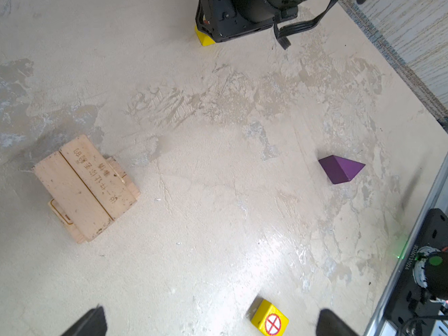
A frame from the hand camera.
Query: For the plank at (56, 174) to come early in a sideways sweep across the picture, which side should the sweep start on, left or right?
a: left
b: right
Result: a
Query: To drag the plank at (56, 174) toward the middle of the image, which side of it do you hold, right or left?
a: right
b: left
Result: a
